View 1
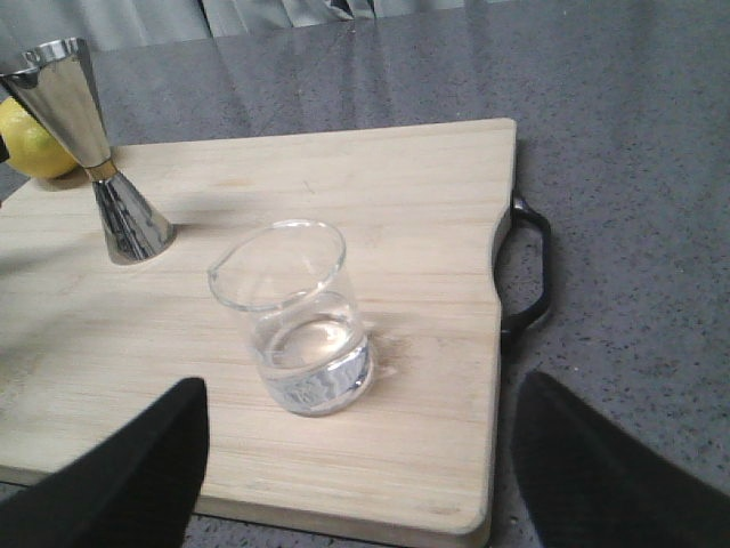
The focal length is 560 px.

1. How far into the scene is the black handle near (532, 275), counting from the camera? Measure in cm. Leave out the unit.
27.6
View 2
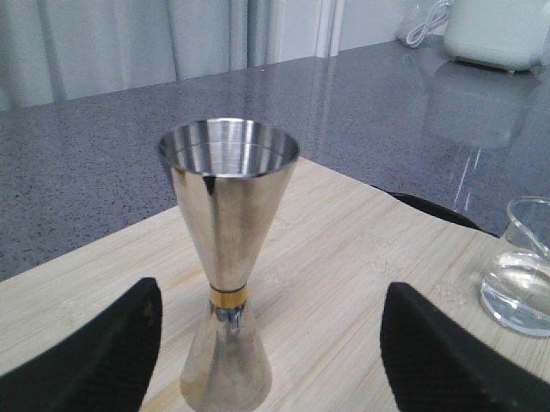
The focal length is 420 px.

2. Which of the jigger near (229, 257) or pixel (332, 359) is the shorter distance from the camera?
jigger near (229, 257)
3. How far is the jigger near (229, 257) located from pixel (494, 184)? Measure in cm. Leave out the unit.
37.4
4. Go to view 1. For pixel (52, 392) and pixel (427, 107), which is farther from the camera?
pixel (427, 107)
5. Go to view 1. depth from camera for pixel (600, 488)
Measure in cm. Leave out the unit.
8.1
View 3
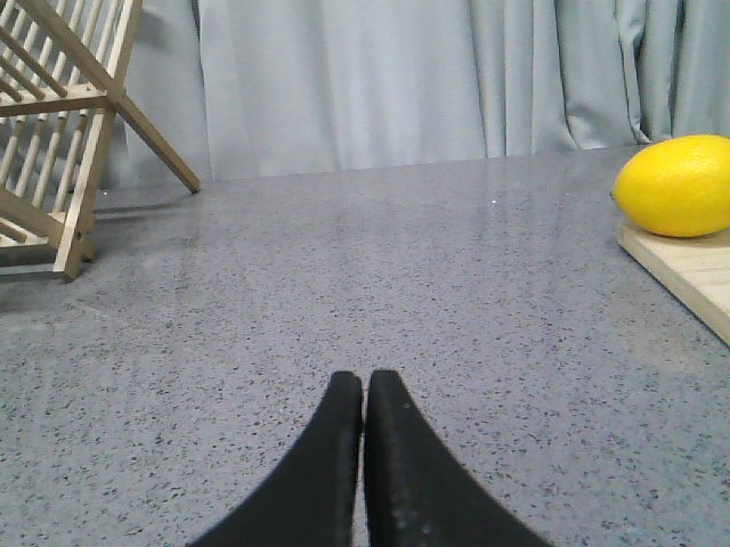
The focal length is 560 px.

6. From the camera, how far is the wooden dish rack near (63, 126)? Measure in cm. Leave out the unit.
55.1
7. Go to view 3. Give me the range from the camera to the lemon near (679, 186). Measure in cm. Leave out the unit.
35.1
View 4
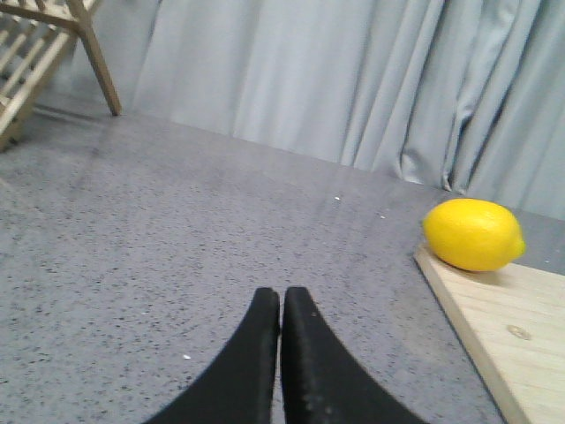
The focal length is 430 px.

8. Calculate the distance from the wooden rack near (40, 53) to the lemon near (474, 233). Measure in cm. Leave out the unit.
50.4
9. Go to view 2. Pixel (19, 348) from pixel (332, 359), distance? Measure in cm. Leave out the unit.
14.9
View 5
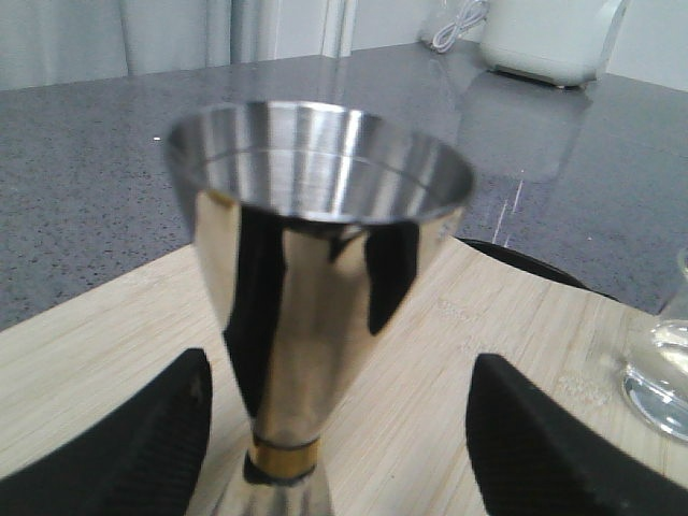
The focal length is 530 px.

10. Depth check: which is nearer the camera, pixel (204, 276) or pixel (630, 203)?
pixel (204, 276)
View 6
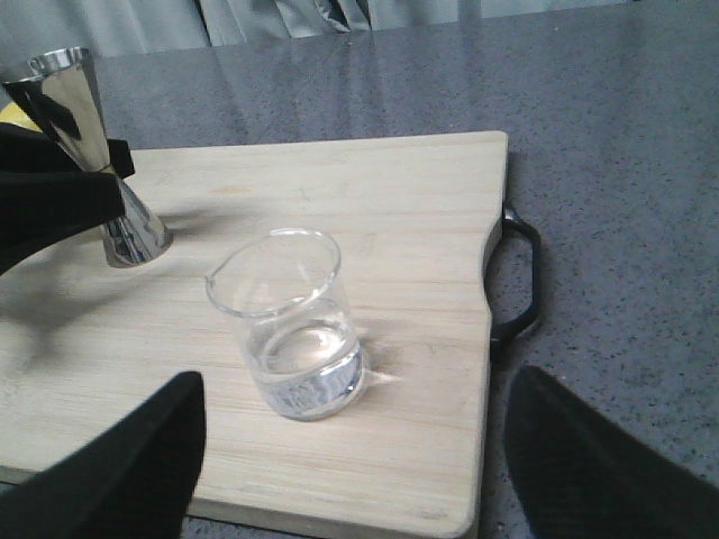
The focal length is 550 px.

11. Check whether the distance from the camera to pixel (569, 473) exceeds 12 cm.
no
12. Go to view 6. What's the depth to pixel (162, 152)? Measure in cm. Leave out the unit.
45.1
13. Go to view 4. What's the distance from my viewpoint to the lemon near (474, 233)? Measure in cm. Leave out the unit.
38.0
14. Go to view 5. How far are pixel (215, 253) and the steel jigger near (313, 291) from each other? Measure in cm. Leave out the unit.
1.4
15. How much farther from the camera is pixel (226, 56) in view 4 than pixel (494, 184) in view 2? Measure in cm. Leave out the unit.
29.5
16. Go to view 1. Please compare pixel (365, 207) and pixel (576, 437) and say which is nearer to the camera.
pixel (576, 437)
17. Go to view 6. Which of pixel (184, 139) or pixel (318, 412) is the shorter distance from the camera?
pixel (318, 412)
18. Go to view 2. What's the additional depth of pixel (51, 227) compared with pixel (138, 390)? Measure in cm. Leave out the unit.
21.5
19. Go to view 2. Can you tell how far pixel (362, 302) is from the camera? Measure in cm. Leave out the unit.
24.4
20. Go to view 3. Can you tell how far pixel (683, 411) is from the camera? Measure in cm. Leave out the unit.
24.9
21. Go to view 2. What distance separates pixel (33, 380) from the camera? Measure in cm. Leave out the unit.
6.7
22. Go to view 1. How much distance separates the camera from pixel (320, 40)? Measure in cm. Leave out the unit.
65.0
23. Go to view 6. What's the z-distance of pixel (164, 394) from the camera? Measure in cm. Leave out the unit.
10.1
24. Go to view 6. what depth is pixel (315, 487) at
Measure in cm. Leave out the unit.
19.1
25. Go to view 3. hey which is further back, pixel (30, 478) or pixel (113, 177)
pixel (113, 177)
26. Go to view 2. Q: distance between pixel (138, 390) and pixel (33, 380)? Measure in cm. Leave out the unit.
3.6
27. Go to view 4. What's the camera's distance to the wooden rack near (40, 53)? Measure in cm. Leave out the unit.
50.7
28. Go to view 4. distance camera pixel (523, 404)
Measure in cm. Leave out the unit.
25.2
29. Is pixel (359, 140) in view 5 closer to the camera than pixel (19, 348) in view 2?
yes
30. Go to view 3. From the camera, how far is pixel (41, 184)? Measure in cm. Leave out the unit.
52.0
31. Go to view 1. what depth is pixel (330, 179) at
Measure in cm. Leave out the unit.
35.4
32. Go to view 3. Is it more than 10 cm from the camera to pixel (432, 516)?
no
